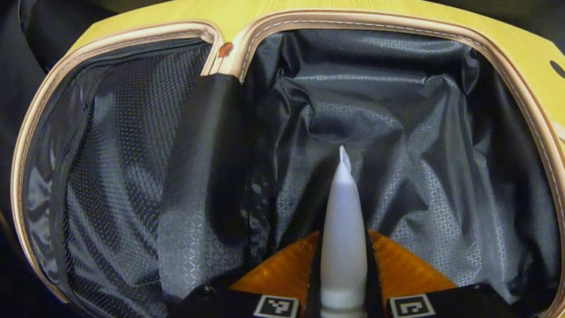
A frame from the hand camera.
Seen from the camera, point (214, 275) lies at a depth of 10 centimetres.
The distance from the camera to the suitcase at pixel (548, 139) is 8 centimetres.
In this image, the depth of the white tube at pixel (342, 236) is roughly 12 centimetres.
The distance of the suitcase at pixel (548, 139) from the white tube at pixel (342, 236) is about 16 centimetres.
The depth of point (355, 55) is 17 centimetres.
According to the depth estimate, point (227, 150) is 13 centimetres from the camera.
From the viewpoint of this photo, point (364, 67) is 18 centimetres away.
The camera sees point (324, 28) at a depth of 16 centimetres.
